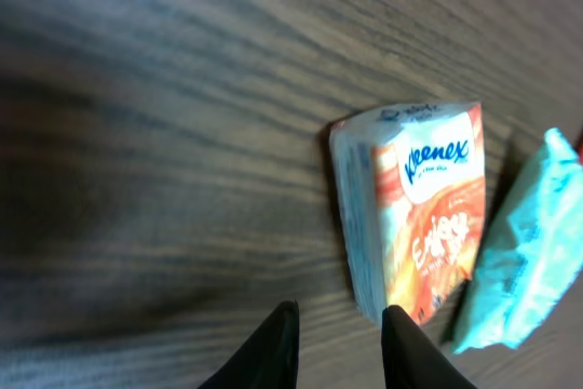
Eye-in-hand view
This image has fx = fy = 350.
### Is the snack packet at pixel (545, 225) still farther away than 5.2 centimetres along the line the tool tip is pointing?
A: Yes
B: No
A

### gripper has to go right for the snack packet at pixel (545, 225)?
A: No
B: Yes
B

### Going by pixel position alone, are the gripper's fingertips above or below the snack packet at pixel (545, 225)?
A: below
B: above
A

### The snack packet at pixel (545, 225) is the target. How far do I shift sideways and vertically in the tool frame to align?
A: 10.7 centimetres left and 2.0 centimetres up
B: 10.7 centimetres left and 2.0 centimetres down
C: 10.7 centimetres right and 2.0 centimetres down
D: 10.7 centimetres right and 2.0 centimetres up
C

